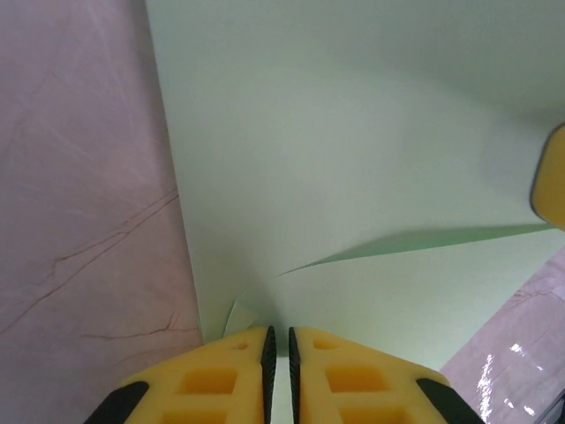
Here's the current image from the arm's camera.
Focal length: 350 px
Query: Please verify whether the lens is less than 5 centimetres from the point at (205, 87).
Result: no
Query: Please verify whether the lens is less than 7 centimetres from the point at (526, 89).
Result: no
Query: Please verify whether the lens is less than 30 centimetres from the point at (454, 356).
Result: yes
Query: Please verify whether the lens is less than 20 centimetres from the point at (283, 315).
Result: yes
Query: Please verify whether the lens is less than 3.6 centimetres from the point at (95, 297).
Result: no
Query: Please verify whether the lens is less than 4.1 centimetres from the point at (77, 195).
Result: no
